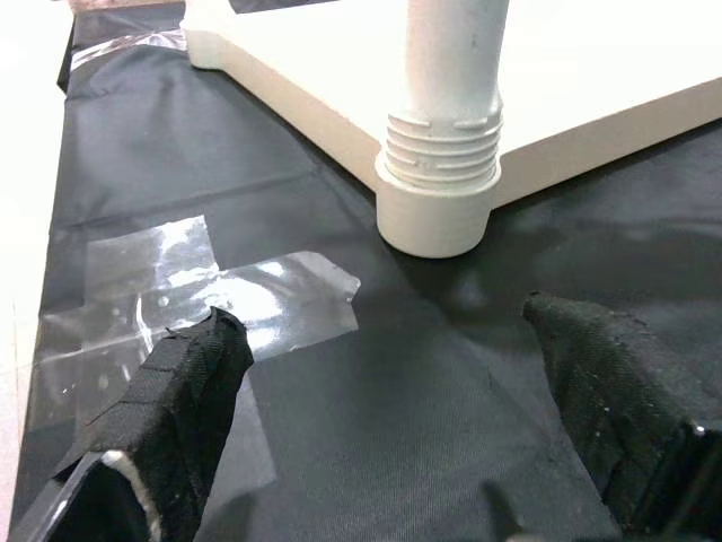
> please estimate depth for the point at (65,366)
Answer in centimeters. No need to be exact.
Approximately 17cm.
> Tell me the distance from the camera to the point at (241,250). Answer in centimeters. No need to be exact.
I'd say 22cm.
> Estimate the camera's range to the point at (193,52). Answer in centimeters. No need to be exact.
Around 40cm.
